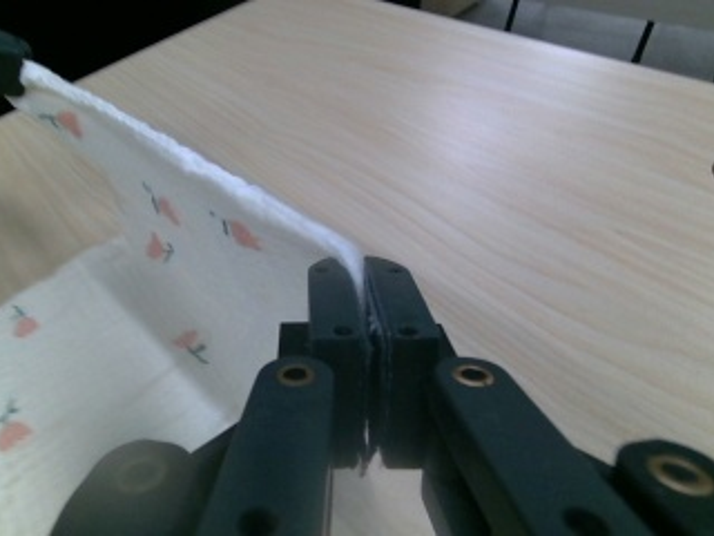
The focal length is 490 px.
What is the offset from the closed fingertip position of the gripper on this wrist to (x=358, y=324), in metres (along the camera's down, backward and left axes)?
(0.001, 0.030, -0.002)

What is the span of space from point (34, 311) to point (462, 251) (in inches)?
10.28

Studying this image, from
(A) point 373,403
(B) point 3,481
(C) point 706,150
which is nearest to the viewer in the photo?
(A) point 373,403

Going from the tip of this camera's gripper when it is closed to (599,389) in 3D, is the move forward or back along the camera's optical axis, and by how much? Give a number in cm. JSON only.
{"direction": "forward", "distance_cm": 10.9}

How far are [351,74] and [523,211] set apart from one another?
0.220 metres

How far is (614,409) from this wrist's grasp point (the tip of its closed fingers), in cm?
15.9

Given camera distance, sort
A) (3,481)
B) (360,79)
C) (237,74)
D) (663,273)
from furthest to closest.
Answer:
(237,74)
(360,79)
(663,273)
(3,481)

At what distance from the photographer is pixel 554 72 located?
1.306ft

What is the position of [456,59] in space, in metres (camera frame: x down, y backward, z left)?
(-0.181, -0.430, -0.085)

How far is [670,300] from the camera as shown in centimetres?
24.9

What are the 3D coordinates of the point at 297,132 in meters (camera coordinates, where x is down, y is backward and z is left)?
(-0.107, -0.382, 0.048)

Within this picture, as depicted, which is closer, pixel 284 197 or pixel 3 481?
pixel 3 481

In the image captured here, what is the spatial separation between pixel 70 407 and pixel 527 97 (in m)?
0.370

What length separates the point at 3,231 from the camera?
339 millimetres

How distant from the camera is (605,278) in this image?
0.261m

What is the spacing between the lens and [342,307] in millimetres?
88

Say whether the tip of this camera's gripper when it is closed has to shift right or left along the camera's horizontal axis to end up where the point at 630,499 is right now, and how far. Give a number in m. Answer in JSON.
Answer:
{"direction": "right", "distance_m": 0.032}

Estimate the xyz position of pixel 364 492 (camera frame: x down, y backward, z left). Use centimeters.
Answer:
(9.2, -19.9, -0.3)

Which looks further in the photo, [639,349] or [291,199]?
[291,199]

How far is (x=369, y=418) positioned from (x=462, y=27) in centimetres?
47.0

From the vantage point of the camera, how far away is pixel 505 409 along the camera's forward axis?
2.55 inches

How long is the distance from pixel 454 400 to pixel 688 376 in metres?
0.205

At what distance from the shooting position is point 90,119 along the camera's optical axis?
20.3cm

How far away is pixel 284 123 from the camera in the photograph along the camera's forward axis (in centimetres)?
39.4

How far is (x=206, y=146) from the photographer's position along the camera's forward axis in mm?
385

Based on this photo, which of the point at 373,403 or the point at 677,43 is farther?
the point at 677,43

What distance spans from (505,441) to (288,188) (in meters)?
0.296
